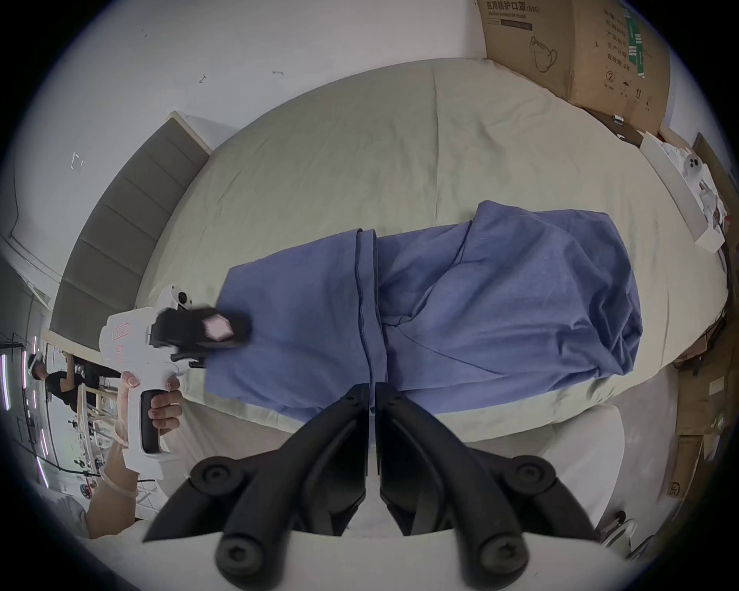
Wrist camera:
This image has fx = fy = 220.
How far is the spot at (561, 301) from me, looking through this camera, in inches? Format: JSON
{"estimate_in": 5.0}
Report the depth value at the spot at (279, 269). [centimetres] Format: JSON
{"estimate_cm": 21.9}
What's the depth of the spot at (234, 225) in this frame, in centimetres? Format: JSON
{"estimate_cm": 34.3}
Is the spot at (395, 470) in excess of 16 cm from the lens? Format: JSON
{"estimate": false}
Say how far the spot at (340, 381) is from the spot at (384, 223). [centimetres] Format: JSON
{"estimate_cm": 16.9}
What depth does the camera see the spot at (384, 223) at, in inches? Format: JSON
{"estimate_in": 9.2}
